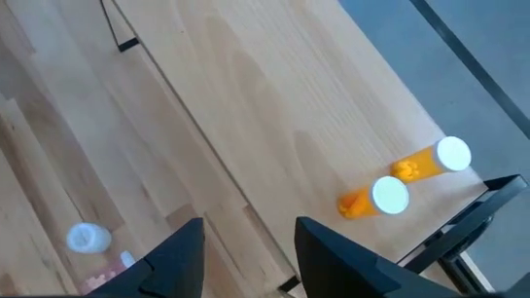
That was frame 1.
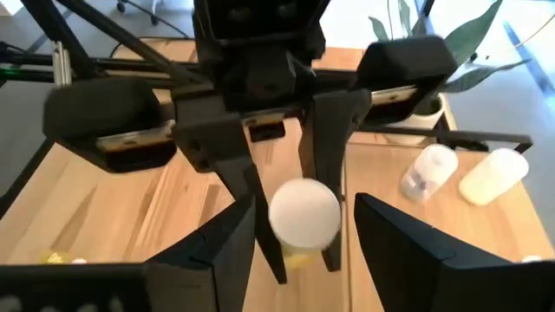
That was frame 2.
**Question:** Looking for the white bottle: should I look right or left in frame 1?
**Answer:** left

